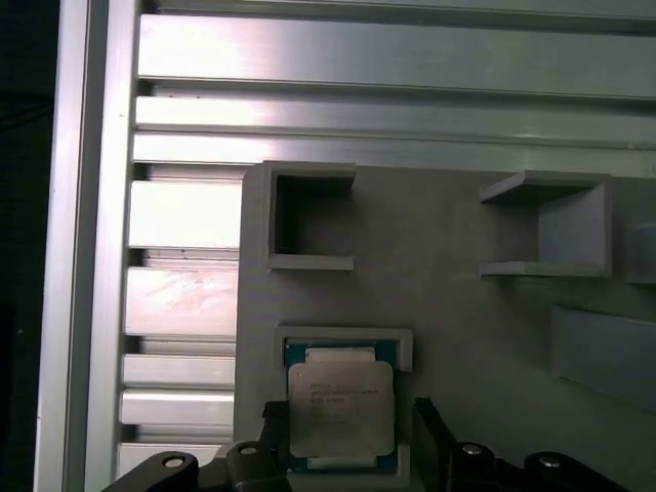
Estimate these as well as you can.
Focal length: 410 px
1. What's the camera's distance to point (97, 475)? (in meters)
0.183
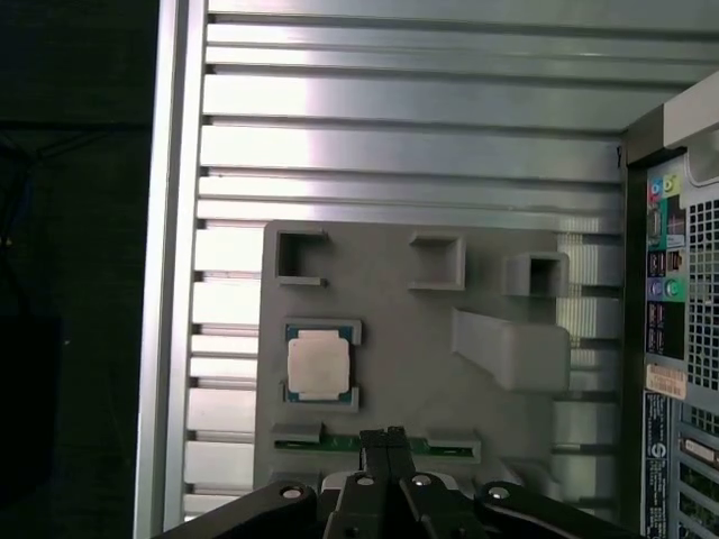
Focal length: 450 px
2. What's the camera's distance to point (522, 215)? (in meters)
0.337
